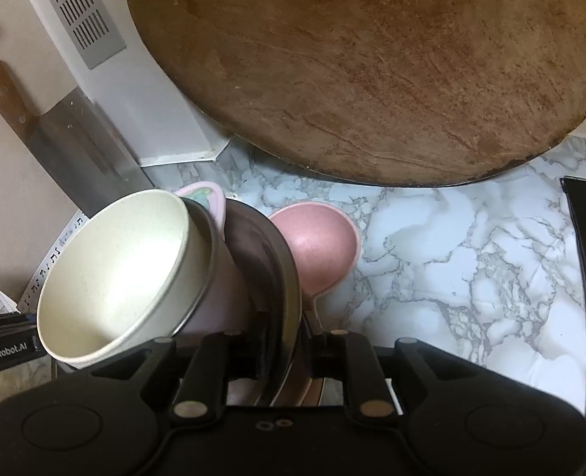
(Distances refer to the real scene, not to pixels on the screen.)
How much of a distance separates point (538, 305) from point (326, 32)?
0.799ft

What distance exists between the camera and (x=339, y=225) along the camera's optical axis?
202 mm

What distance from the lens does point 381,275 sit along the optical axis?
0.23 meters

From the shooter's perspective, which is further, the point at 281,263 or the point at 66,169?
the point at 66,169

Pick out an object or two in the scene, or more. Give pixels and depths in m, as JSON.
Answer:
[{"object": "marble counter", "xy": [462, 262], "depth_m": 0.218}]

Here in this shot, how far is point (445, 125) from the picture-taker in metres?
0.21

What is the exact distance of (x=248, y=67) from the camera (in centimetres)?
21.9

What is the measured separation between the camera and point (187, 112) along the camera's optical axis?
0.938 ft

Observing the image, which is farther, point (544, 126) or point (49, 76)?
point (49, 76)

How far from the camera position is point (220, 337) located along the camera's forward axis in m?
0.09

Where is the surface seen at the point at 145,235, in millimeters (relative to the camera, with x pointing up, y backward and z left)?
(2, -168, 84)

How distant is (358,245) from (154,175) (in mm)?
294

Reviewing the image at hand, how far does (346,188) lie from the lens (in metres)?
0.31

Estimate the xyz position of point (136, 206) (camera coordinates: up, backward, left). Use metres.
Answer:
(0.018, -0.162, 0.088)

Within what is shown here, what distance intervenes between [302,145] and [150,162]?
0.672 ft

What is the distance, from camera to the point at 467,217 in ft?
0.79

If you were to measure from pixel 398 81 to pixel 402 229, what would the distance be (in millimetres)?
121
